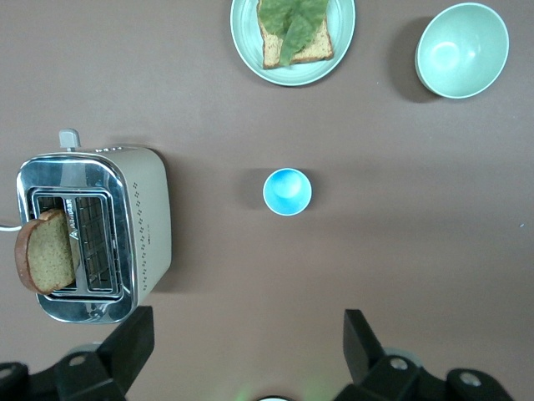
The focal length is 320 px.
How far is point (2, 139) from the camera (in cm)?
59.4
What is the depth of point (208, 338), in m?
0.677
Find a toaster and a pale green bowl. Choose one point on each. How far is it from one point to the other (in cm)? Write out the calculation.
Toaster: at (110, 191), depth ~ 42.9 cm
Pale green bowl: at (462, 48), depth ~ 52.5 cm
Difference across the image ~ 58.0 cm
Depth difference = 52.5 - 42.9 = 9.6 cm
Straight-line distance = sqrt(difference across the image**2 + depth difference**2) = sqrt(58.0**2 + 9.6**2) = 58.8 cm
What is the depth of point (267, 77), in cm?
53.8
